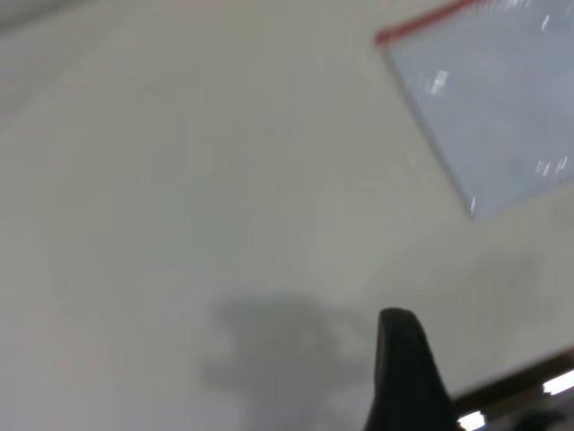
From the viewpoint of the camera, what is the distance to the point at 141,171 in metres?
0.594

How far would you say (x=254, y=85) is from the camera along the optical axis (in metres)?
0.606

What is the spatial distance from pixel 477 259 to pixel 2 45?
564 millimetres

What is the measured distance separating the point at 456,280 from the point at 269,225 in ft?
0.662

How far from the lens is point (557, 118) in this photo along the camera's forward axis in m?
0.565

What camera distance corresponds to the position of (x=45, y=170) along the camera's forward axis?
596mm

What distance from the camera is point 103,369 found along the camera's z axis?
1.856 ft

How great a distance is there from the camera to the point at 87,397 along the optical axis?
0.562 metres

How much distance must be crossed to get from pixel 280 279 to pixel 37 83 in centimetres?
34.1

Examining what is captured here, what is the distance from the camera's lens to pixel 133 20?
24.21 inches

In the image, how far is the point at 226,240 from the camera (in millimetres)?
580

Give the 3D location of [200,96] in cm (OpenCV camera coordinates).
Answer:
(-10.2, -13.8, 60.5)

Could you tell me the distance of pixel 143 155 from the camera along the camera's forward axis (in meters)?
0.596

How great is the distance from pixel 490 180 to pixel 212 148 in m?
0.294

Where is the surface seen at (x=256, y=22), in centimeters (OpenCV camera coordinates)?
(-4.0, -22.3, 61.7)

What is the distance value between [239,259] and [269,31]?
0.840ft

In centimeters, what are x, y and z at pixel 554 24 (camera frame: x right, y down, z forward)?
(27.7, -20.9, 58.7)

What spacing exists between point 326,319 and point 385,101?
24.3 centimetres
